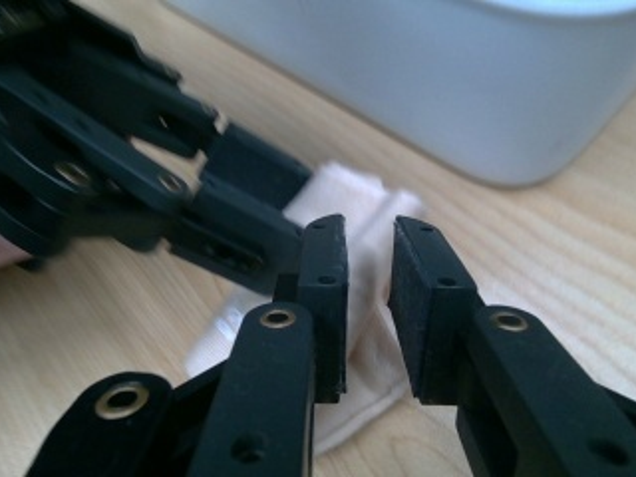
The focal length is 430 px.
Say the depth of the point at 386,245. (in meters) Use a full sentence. In camera coordinates, the point at 386,245 has a depth of 0.104 m.
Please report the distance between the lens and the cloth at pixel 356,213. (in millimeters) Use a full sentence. Along the camera's viewing axis, the cloth at pixel 356,213 is 105 mm out.
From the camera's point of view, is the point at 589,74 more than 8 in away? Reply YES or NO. NO
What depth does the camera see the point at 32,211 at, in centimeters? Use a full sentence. In camera coordinates, the point at 32,211 has a depth of 9.5 cm.
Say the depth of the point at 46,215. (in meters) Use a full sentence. Measured from the camera, the point at 46,215 is 0.094 m away.
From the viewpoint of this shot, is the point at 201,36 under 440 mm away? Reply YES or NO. YES
